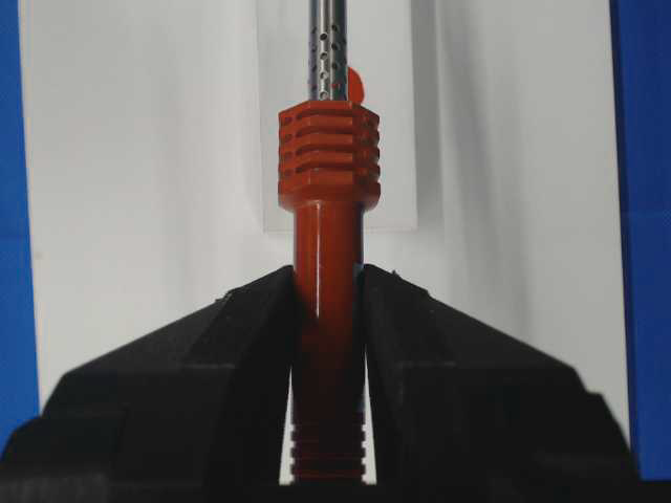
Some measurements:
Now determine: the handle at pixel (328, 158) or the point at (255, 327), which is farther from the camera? the handle at pixel (328, 158)
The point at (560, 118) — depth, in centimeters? 26.8 cm
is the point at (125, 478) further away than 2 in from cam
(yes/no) yes
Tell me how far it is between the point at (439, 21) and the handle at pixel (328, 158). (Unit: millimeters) 140 mm
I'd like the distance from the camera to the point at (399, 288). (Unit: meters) 0.126 m
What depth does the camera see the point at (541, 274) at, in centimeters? 26.5 cm
